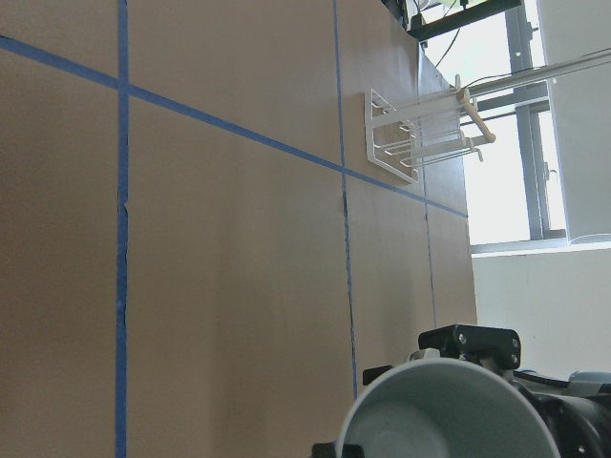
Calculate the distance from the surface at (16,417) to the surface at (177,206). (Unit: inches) 8.1 inches
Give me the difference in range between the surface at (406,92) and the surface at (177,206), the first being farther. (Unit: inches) 23.1 inches
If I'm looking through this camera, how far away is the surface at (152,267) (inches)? 15.2 inches
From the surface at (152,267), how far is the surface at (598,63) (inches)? 52.6 inches
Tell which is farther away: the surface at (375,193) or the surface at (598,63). the surface at (598,63)
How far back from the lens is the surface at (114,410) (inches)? 13.5 inches
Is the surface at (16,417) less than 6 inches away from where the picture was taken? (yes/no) no
